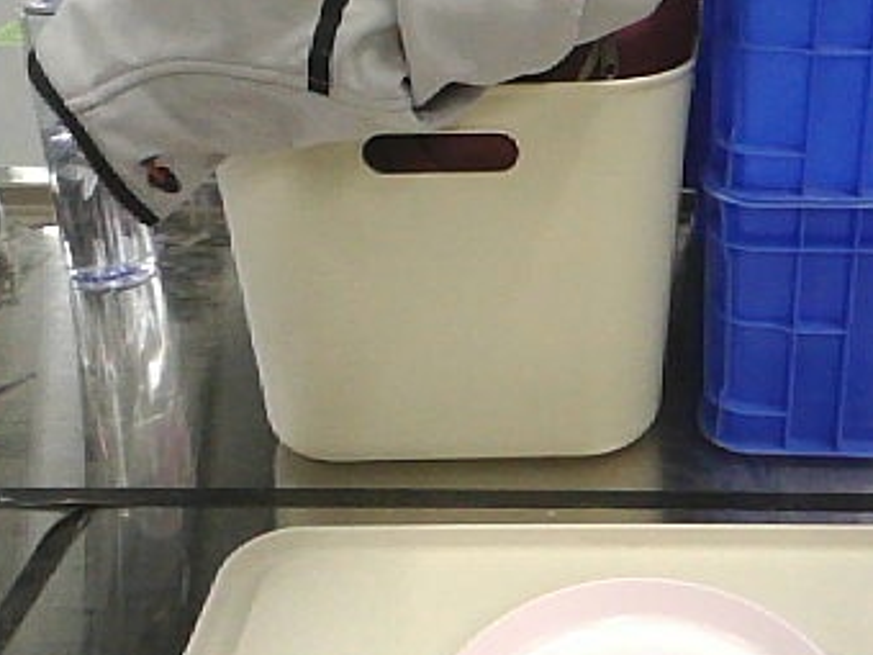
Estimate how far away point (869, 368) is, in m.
0.697
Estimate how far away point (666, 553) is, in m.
0.645
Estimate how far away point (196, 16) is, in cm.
51.1
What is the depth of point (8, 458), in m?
0.734
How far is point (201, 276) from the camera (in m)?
0.920
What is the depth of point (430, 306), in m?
0.664
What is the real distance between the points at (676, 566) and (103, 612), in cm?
28.3
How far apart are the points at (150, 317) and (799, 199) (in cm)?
48.3
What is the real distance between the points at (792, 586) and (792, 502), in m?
0.071
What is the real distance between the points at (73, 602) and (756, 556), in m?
0.342
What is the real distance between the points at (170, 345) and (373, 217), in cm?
28.6
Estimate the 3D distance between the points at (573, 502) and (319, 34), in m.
0.331
